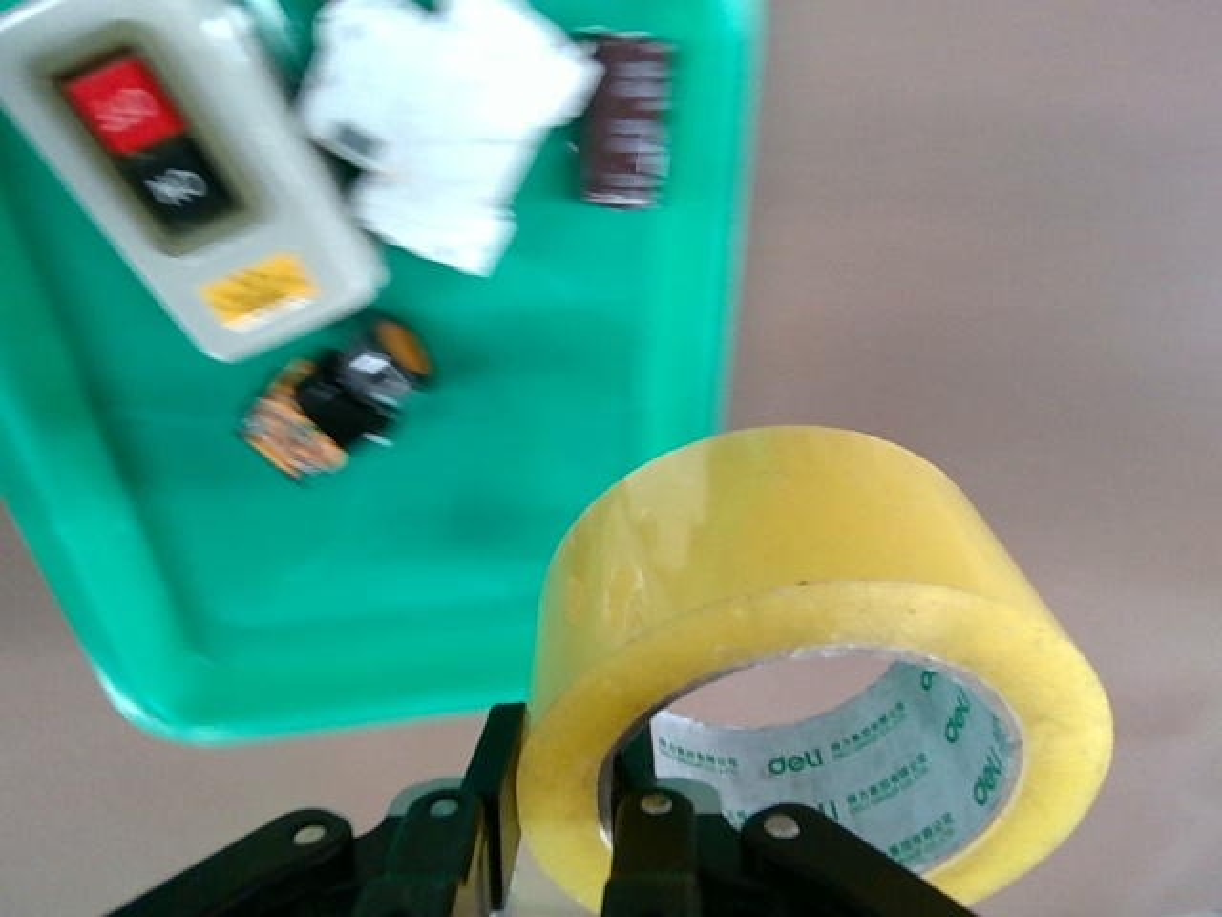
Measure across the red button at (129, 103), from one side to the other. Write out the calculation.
Real size ≈ 2.1 cm
Edge pixels: (90, 129), (157, 85)
Size in the image = √((157 - 90)² + (129 - 85)²) = 80 px
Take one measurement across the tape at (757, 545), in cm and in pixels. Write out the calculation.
Real size ≈ 9.0 cm
Edge pixels: (535, 670), (1085, 662)
Size in the image = √((1085 - 535)² + (670 - 662)²) = 550 px
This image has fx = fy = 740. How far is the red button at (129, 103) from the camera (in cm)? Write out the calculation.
Depth = focal length · real size / size in the image = 740 · 2.1 / 80 = 19.4 cm
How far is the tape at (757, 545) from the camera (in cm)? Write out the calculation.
Depth = focal length · real size / size in the image = 740 · 9.0 / 550 = 12.1 cm
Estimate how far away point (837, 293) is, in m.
0.305
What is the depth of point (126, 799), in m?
0.401
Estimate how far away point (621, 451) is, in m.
0.328
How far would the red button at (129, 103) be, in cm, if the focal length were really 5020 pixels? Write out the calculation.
Depth = focal length · real size / size in the image = 5020 · 2.1 / 80 = 131.8 cm
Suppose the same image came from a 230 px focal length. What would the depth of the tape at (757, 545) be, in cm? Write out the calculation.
Depth = focal length · real size / size in the image = 230 · 9.0 / 550 = 3.8 cm
